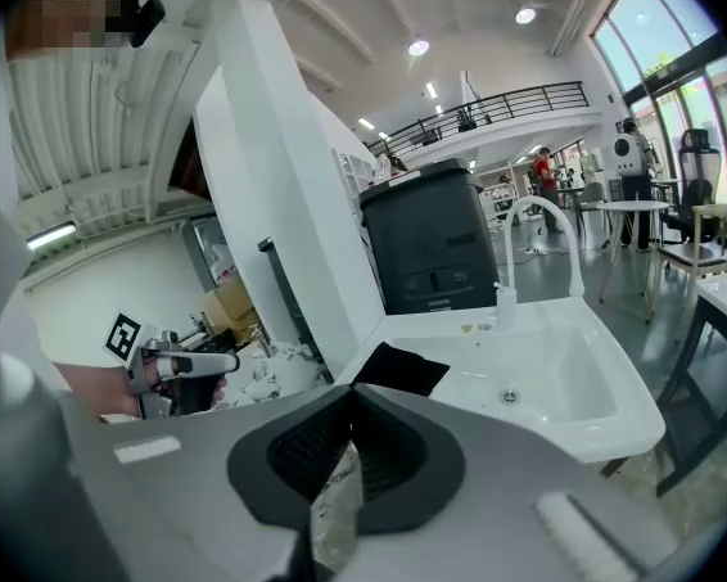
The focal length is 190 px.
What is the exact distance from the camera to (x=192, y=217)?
1607mm

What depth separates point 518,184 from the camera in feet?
12.53

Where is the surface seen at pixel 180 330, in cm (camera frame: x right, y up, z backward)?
(-313.4, -69.0, -253.6)

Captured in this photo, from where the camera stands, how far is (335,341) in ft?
2.35

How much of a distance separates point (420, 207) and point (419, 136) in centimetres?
561.5

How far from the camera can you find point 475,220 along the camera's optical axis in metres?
0.73

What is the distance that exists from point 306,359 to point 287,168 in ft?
2.33

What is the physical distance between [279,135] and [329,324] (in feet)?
2.13

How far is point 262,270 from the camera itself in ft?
4.65

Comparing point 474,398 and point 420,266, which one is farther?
point 420,266

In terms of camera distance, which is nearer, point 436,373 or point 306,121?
point 436,373

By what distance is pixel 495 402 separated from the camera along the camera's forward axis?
17.37 inches

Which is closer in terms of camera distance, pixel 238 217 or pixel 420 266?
pixel 420 266

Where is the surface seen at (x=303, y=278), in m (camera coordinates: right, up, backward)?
(-0.209, 0.045, -0.661)

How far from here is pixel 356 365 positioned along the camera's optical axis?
1.902 feet

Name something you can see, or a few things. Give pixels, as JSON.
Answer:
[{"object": "faucet", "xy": [540, 202]}]

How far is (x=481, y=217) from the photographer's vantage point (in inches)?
28.99

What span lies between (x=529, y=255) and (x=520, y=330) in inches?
123.73
